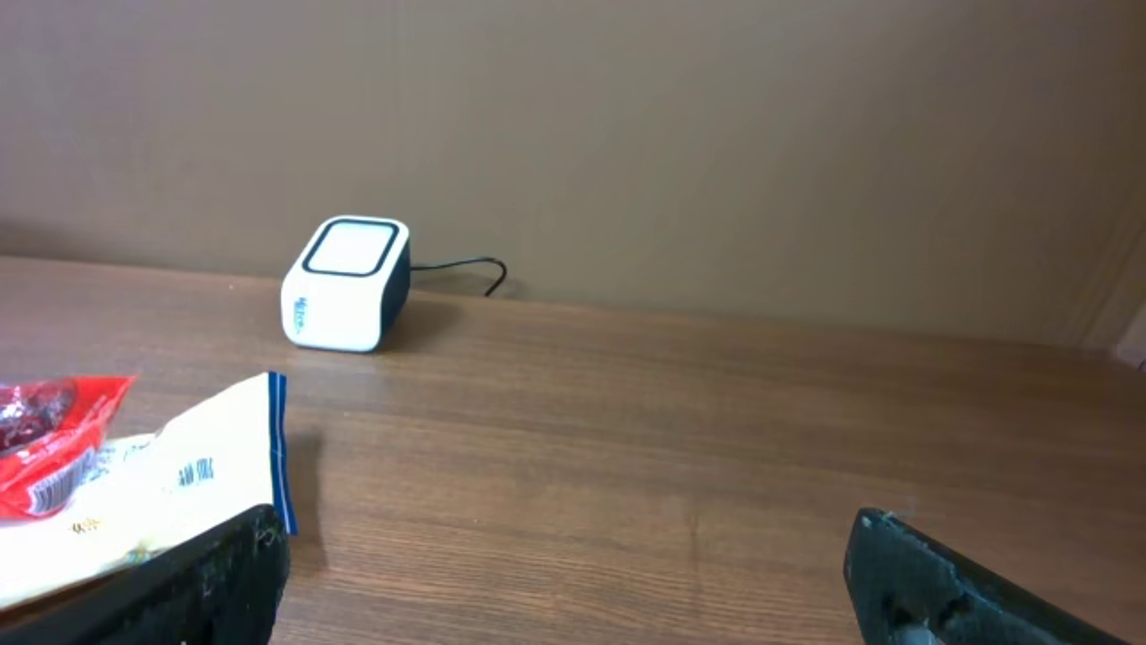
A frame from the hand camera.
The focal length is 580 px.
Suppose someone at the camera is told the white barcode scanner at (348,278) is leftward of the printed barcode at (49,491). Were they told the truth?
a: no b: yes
a
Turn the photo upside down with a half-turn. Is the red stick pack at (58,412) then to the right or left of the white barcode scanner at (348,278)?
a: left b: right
b
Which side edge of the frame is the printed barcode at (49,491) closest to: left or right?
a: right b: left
b
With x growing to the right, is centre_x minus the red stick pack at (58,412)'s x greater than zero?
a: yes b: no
a
